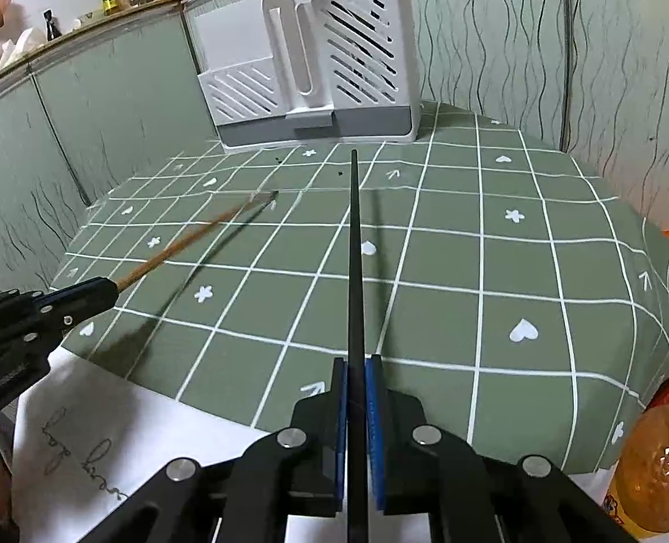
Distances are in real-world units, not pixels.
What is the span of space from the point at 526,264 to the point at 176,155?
18.15 inches

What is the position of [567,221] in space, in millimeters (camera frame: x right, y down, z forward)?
(162, -37, 209)

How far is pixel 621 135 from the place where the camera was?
430mm

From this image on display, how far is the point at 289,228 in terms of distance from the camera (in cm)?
26.0

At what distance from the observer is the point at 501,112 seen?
0.556 m

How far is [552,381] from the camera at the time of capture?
0.443ft

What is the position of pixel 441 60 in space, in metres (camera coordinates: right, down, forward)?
(0.192, -0.391, 0.549)

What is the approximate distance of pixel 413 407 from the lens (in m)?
0.093

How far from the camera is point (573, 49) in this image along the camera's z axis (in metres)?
0.391

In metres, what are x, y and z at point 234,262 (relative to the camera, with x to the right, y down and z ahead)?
(-0.071, -0.007, 0.243)

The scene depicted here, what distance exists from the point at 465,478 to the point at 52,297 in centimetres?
21.2

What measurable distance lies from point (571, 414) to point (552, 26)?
59.6cm

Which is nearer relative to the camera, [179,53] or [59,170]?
[59,170]

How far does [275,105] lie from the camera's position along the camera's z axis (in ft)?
1.174

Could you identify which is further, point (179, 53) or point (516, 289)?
point (179, 53)

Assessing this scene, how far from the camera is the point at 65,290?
0.165 metres

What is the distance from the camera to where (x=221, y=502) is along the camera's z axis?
0.065 meters

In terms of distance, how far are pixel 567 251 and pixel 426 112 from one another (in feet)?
0.935

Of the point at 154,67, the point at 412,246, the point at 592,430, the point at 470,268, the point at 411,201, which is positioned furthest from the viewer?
the point at 154,67

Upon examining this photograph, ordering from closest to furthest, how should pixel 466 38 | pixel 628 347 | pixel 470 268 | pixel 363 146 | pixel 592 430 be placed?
pixel 592 430, pixel 628 347, pixel 470 268, pixel 363 146, pixel 466 38

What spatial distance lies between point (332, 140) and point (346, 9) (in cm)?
14.7

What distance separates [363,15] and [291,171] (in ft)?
0.554

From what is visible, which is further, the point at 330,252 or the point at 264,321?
the point at 330,252
